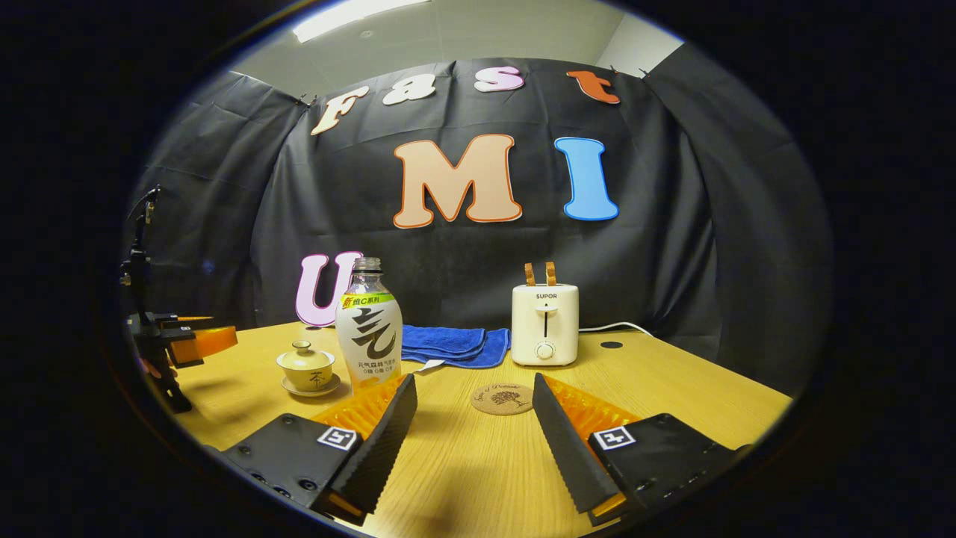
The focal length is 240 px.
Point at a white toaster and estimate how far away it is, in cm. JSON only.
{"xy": [545, 323], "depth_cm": 39.3}
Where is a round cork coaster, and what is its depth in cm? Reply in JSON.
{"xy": [503, 398], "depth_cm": 28.4}
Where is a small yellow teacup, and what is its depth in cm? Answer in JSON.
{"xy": [306, 368], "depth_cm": 21.7}
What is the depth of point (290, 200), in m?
0.743
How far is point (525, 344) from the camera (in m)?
0.403
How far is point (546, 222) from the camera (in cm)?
62.2
